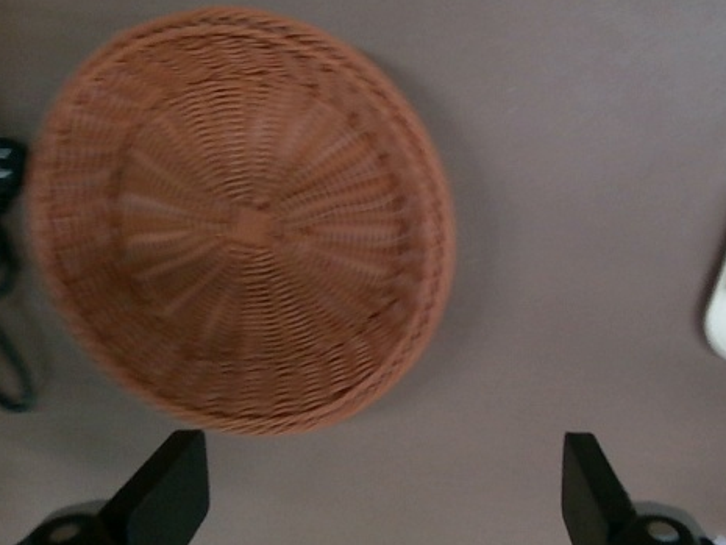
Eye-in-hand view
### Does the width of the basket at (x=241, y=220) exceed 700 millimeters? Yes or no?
No.

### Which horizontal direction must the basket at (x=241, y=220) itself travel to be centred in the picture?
right

